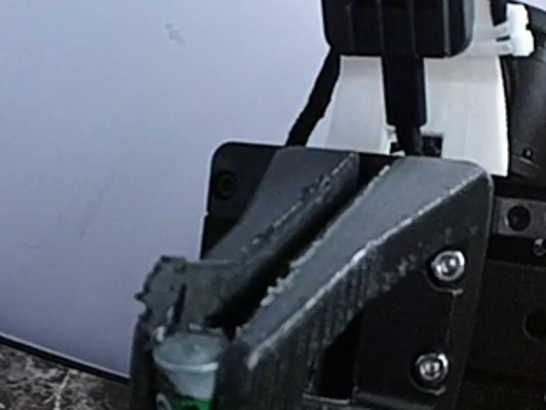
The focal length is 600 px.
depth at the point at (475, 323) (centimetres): 13.1
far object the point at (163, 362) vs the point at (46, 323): point at (46, 323)
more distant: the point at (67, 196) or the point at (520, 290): point at (67, 196)
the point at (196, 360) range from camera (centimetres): 7.0
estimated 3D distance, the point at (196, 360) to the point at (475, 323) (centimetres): 8.3
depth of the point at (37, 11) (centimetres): 59.4
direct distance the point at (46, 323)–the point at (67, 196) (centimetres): 18.1
